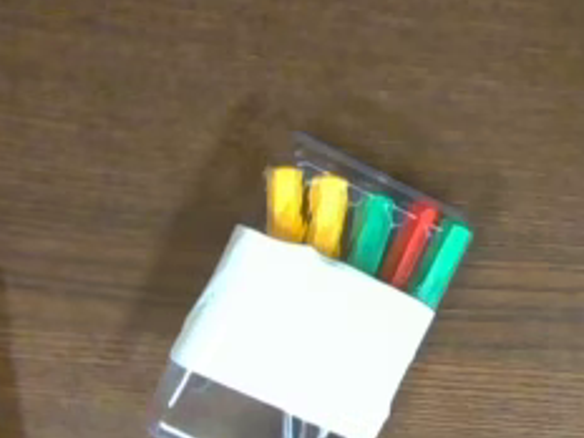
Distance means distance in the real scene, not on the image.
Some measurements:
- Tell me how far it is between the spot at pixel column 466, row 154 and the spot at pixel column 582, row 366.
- Around 87 mm.
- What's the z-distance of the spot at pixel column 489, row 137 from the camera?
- Around 291 mm.
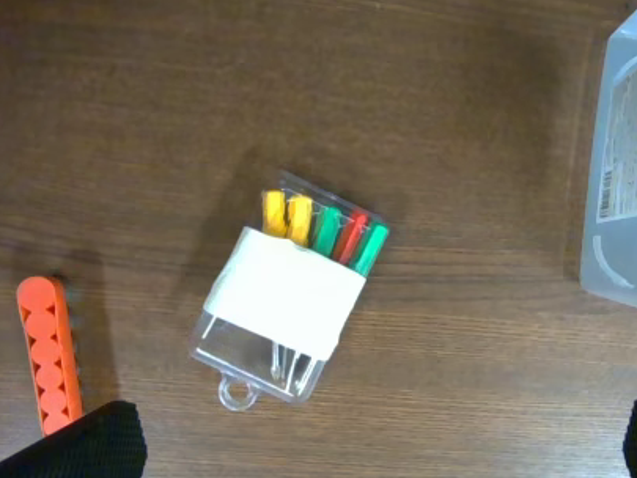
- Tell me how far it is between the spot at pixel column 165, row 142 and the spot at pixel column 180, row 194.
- Around 31 mm.
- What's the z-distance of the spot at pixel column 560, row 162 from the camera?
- Around 294 mm.
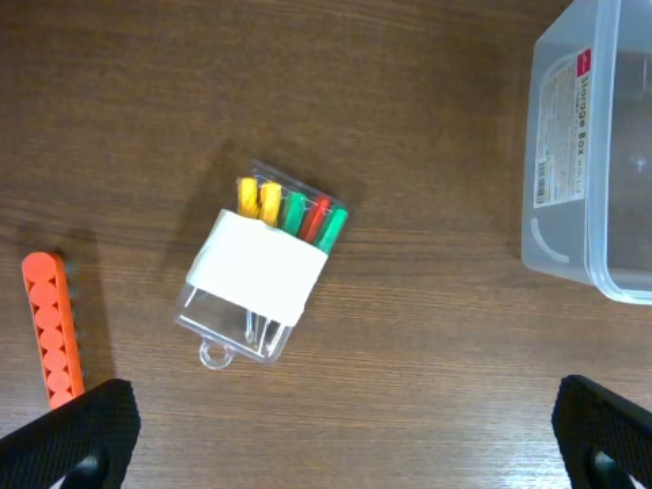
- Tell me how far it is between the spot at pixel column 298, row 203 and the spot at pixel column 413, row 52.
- Around 132 mm.
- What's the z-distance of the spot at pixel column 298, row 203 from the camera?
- Around 277 mm.
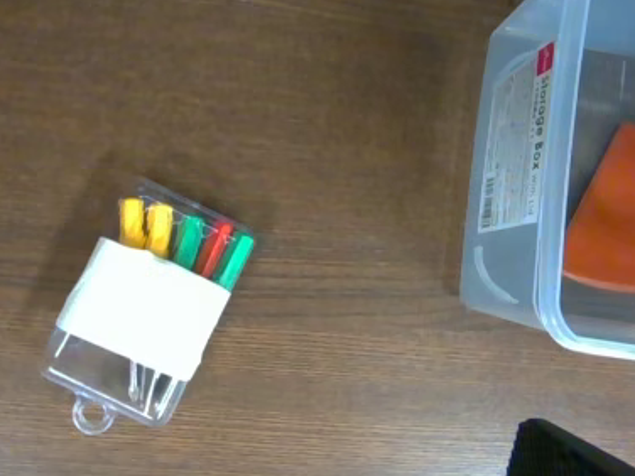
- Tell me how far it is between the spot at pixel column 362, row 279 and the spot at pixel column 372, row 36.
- Around 138 mm.
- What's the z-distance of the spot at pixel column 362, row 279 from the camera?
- Around 310 mm.
